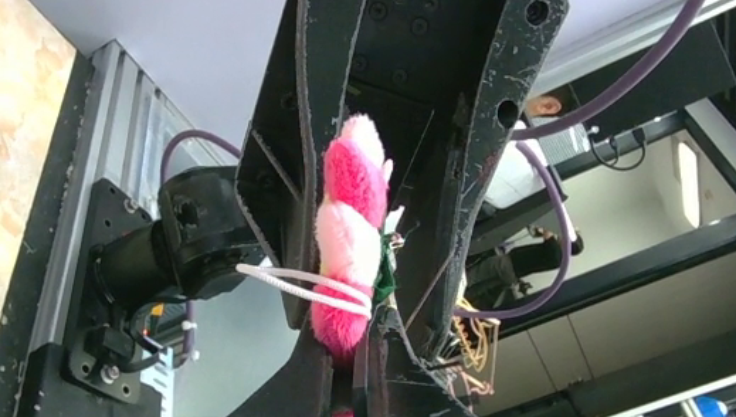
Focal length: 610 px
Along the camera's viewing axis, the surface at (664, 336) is four hundred eleven centimetres out.
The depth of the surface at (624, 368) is four hundred seventeen centimetres.
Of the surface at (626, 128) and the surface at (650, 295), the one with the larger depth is the surface at (650, 295).
